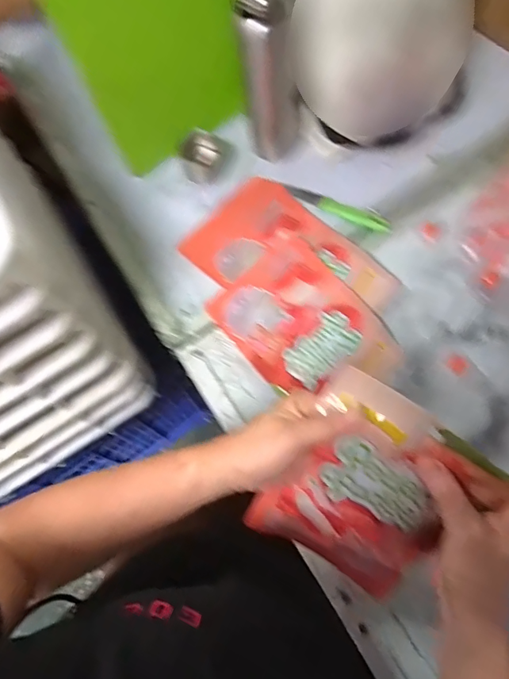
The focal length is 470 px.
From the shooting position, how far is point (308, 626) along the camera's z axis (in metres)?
0.53

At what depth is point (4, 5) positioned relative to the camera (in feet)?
2.62

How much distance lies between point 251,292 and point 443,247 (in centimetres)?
26.3

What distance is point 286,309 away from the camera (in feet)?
1.94

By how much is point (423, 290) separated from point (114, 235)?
0.45 meters

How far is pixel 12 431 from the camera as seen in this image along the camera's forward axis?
0.62m

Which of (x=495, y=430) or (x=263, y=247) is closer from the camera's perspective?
(x=495, y=430)

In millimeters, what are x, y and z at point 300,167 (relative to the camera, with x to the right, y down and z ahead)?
(69, -260, 707)

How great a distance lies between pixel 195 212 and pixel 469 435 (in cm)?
47.9

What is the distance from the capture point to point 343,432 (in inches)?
14.31

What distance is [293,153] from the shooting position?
69.8 centimetres

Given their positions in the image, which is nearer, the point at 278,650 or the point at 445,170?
the point at 278,650

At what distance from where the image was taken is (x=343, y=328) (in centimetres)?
57.2

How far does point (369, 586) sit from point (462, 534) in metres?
0.15

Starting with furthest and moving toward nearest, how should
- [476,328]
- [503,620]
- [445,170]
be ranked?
[445,170] > [476,328] > [503,620]

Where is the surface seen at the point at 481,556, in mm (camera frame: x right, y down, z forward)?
(157, 150, 324)

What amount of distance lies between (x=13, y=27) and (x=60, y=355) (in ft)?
2.20

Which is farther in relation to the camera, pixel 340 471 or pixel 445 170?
pixel 445 170

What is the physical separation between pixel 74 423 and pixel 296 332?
0.36 meters

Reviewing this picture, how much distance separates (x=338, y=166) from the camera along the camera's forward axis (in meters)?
0.70

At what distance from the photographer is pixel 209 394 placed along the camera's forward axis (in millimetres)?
590

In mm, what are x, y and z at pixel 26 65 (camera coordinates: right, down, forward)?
(-376, -452, 772)

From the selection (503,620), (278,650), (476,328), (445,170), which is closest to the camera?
(503,620)
